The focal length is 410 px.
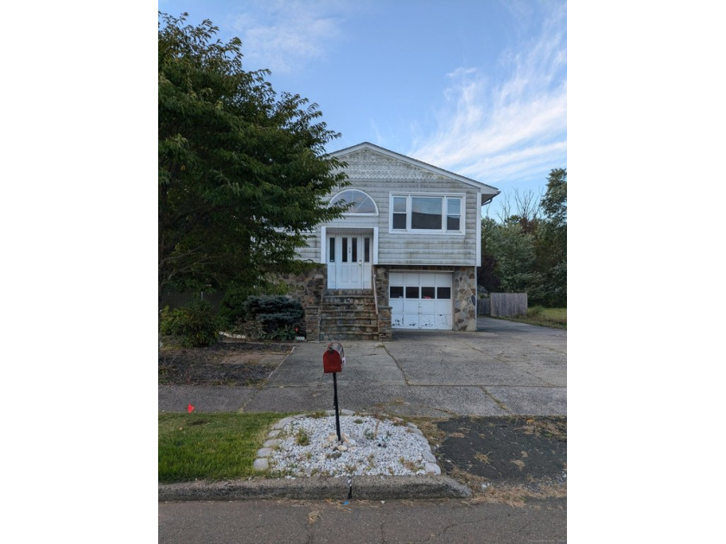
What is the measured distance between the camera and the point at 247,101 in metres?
6.15

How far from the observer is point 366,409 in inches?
179

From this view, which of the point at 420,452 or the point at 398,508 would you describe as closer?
the point at 398,508

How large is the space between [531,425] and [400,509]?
2.05 metres

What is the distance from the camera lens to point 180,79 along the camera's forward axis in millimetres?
4844

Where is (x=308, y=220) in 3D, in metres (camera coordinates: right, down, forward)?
(-0.81, -0.76, 6.12)

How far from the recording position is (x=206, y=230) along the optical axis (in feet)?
20.7

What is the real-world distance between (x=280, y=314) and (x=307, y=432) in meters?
7.05

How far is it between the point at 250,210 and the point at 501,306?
60.3ft

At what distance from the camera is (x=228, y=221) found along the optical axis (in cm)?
592

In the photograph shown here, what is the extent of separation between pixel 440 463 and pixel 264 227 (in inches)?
177

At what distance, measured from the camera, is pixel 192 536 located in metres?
2.43

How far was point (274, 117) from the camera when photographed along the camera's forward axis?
21.1 feet

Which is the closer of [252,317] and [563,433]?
[563,433]

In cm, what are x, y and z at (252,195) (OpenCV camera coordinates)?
(-136, -94, 509)

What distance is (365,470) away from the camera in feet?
10.1

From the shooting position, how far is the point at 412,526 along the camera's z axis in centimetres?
256

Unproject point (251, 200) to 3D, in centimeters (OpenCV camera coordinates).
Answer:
(-143, -91, 529)

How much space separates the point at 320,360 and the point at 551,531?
18.2 feet

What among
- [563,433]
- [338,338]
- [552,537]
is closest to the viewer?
[552,537]

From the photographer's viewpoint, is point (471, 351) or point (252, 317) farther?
point (252, 317)

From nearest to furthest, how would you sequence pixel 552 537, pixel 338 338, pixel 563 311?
pixel 552 537, pixel 338 338, pixel 563 311

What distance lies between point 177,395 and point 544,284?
2295 centimetres
